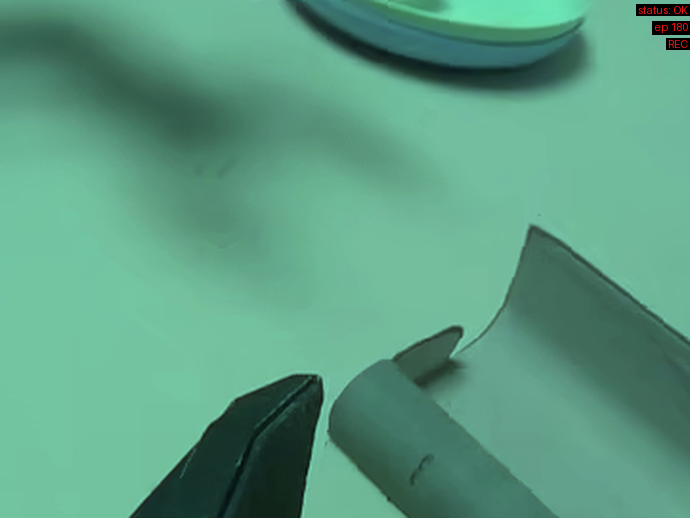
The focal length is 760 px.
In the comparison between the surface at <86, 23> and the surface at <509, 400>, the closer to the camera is the surface at <509, 400>.
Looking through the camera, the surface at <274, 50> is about 40.0 cm away.
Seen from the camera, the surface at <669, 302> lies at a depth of 30.8 cm.
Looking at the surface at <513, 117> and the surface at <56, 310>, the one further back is the surface at <513, 117>.
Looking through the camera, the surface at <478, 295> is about 29.2 cm away.
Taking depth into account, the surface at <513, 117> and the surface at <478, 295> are 14.2 cm apart.
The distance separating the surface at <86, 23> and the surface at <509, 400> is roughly 27.2 cm.
